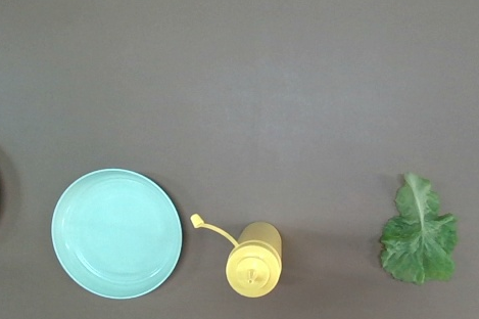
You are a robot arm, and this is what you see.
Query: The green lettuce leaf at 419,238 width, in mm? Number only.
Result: 105
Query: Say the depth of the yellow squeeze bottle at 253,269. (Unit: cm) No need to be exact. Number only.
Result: 44
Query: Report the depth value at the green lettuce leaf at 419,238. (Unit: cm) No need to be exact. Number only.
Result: 59
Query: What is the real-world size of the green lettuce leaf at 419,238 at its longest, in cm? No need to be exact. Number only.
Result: 16
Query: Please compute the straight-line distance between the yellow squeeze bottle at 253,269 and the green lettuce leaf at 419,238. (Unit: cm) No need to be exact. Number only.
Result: 28
